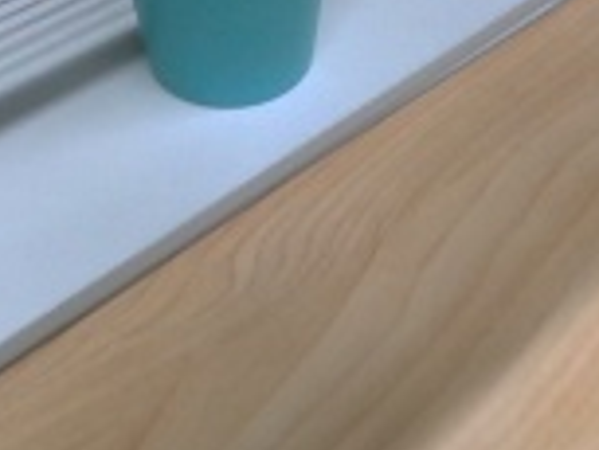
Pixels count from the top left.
more distant of the surface at (487, 52) / the surface at (585, 436):
the surface at (487, 52)
depth reading for the surface at (33, 424):
9 inches
depth reading for the surface at (72, 111):
11 inches
